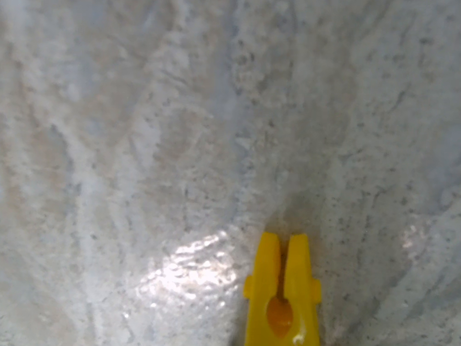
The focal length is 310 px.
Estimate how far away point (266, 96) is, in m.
0.07
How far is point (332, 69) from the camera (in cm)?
6.3
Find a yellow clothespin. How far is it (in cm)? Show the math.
Position in the image: (282, 316)
Edge pixels: (246, 328), (318, 331)
Apparent span = sqrt((318 - 246)**2 + (331 - 328)**2) = 72 px
Actual span ~ 1.8 cm
Distance = focal length * actual span / apparent span = 310 * 1.8 / 72 = 7.8 cm
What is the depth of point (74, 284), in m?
0.09
